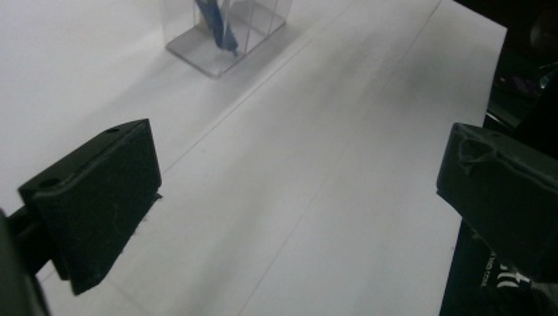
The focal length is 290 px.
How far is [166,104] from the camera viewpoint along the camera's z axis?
0.219m

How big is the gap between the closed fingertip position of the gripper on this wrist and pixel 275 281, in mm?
101

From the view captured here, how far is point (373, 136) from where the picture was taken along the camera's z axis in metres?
0.253

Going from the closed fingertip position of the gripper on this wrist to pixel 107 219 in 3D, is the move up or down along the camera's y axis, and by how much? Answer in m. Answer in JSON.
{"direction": "down", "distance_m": 0.019}

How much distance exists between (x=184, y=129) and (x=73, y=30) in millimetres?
135

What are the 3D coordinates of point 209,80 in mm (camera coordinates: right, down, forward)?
(-59, -65, 242)

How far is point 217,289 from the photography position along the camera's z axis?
0.531 feet

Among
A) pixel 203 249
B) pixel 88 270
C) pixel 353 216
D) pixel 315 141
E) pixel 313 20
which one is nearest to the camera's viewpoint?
pixel 88 270

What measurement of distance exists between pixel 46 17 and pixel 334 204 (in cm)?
28.0

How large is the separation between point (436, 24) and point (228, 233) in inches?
15.87

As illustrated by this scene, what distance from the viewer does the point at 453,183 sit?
8.0 centimetres

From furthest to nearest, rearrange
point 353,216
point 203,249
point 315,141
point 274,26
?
point 274,26 → point 315,141 → point 353,216 → point 203,249

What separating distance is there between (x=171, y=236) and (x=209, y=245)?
0.023 m

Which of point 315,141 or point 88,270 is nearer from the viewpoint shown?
point 88,270

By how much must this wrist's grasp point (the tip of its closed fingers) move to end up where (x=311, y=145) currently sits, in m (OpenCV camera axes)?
(0.021, -0.006, 0.124)

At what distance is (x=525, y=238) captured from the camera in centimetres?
6.1

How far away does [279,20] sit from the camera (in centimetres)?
28.9

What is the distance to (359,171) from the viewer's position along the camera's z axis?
22.9 cm

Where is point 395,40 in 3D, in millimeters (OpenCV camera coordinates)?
(142, -144, 346)

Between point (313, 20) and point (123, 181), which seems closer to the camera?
point (123, 181)

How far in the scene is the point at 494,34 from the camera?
0.420 metres

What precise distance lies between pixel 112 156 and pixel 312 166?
167 millimetres

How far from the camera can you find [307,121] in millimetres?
244

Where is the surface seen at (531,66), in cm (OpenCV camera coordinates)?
(75.1, -27.4, 84.6)

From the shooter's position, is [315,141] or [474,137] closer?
[474,137]

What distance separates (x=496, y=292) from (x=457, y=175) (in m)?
0.182

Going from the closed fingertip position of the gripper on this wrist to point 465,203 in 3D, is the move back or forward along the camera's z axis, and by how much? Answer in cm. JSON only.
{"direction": "back", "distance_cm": 3.1}
